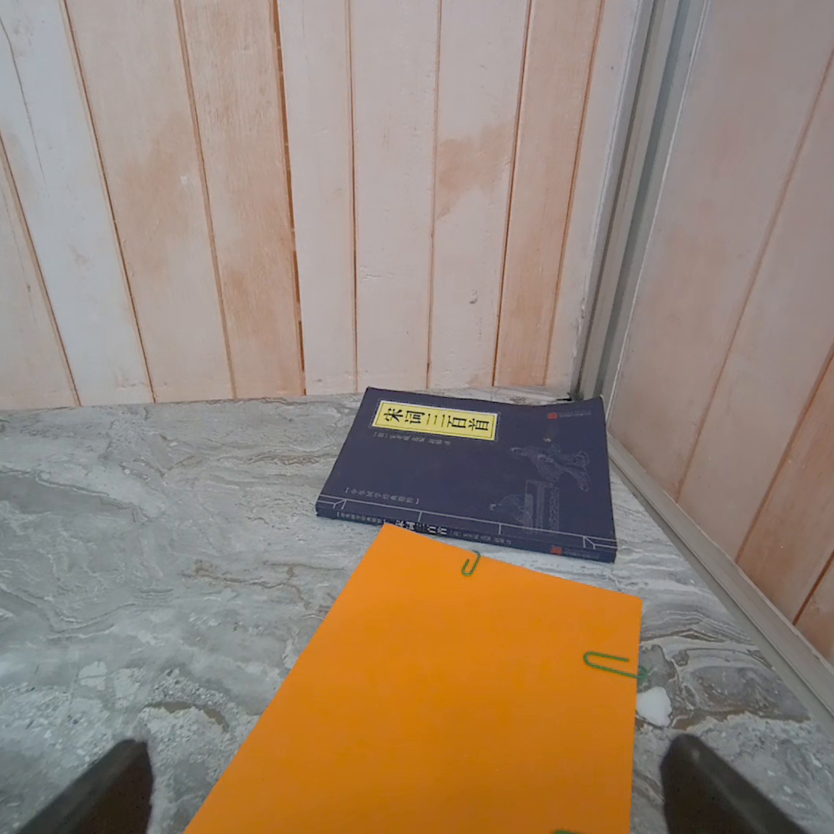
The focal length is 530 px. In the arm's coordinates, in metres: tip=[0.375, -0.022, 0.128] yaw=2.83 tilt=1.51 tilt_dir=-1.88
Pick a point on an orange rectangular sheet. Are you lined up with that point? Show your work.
Orange rectangular sheet: pixel (421, 738)
Where the gripper would land if lowered vertically: below the picture
Offset right in the picture ≈ 0.002 m
Offset up in the picture ≈ 0.083 m
Picture right, in the arm's axes = (cos(yaw), sin(yaw)) = (cos(2.83), sin(2.83)) = (-0.952, 0.307)
Picture up, in the arm's axes = (-sin(yaw), cos(yaw)) = (-0.307, -0.952)
Move = offset right × picture right + offset up × picture up = 0.002 × (-0.952, 0.307) + 0.083 × (-0.307, -0.952) = (-0.027, -0.078) m
New position = tip + move = (0.375, -0.022) + (-0.027, -0.078) = (0.348, -0.100) m
Distance to move = √((-0.027)² + (-0.078)²) = 0.083 m
Lined up (within 0.02 m)? 0.083 ≥ 0.02, so no
